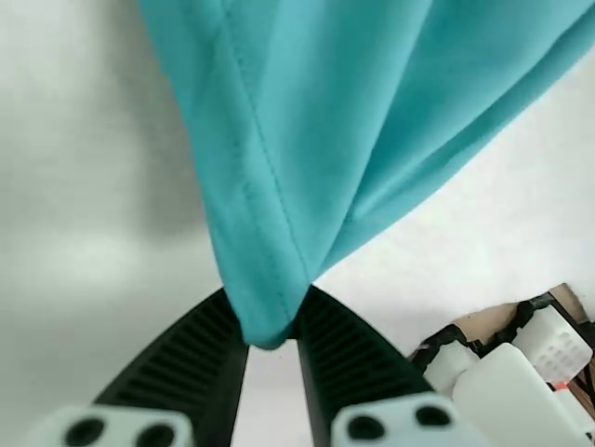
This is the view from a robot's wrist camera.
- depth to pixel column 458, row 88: 12 cm.
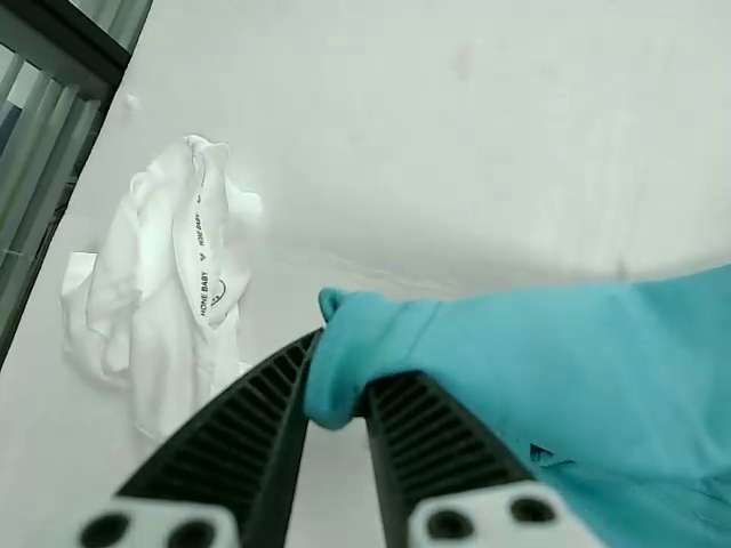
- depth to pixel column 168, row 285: 31 cm.
